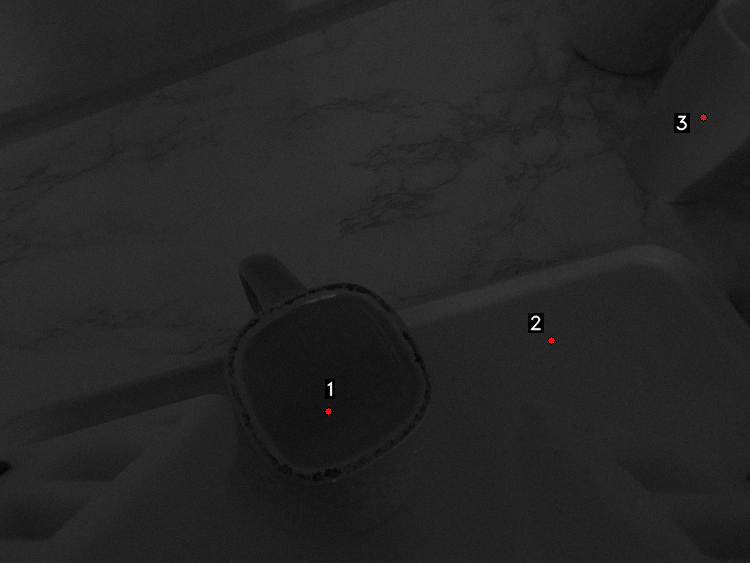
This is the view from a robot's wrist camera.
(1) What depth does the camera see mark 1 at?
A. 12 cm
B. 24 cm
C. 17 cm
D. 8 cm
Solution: A
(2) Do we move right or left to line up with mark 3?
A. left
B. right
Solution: B
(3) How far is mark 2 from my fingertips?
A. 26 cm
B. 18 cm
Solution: B
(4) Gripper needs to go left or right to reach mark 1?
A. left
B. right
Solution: A
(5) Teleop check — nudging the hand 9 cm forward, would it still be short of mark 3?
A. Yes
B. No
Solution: A
